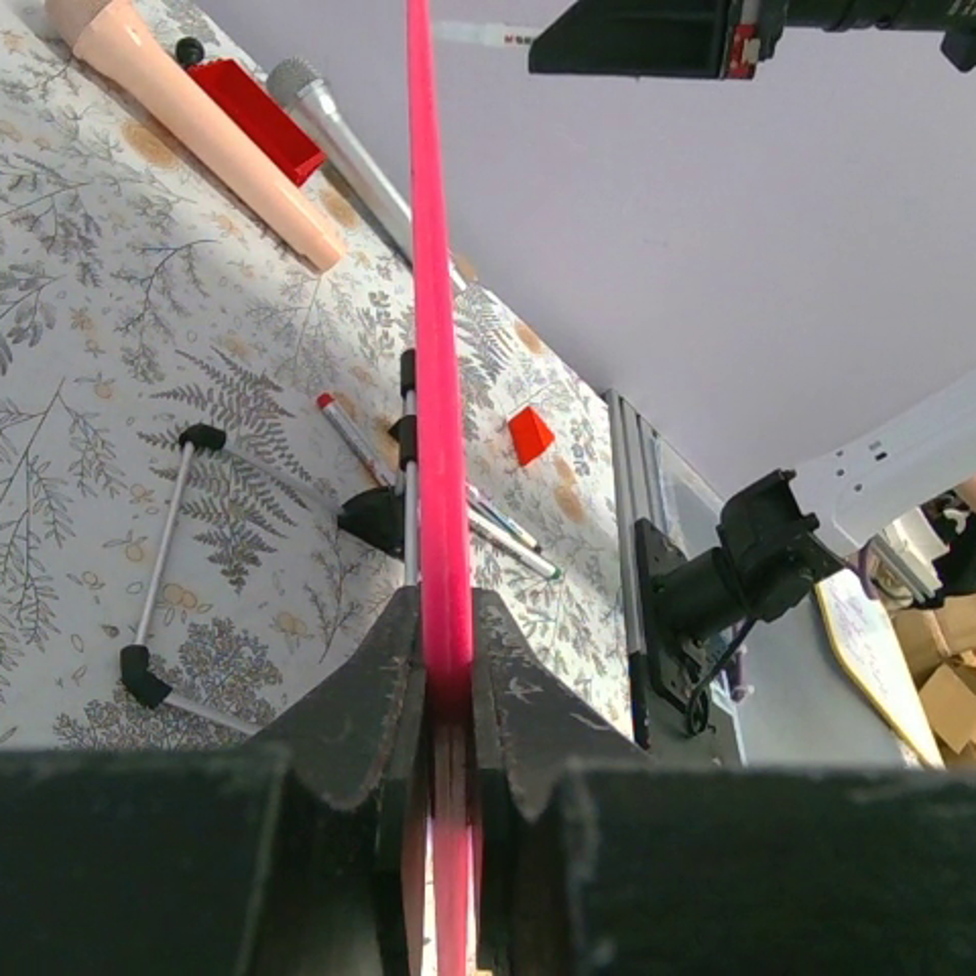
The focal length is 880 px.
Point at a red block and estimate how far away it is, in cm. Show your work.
Position in the image: (220, 76)
Edges: (207, 61), (312, 172)
Span in pixels = √((312 − 207)² + (172 − 61)²) = 153 px
True span ≈ 10.2 cm
Depth = focal length × true span / span in pixels = 880 × 10.2 / 153 = 58.7 cm
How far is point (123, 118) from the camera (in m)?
0.55
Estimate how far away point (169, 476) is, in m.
0.41
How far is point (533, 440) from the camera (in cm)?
70.3
